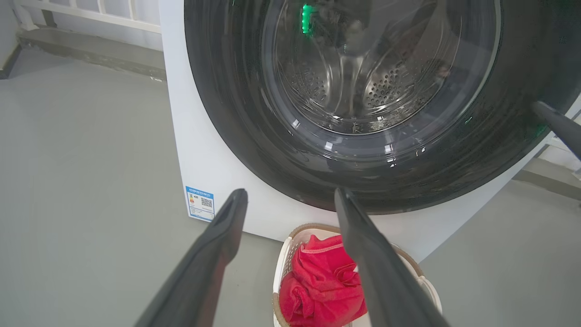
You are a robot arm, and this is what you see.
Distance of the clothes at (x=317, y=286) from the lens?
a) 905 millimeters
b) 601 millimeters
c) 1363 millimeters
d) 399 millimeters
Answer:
d
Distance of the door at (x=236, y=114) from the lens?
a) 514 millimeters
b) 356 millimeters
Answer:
b
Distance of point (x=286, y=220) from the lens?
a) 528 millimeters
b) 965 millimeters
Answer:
a
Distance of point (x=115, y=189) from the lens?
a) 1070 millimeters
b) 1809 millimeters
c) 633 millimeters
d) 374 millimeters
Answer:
c
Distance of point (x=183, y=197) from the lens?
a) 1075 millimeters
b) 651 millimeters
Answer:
b
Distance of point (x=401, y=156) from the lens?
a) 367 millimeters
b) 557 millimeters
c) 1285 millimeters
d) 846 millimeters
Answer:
a
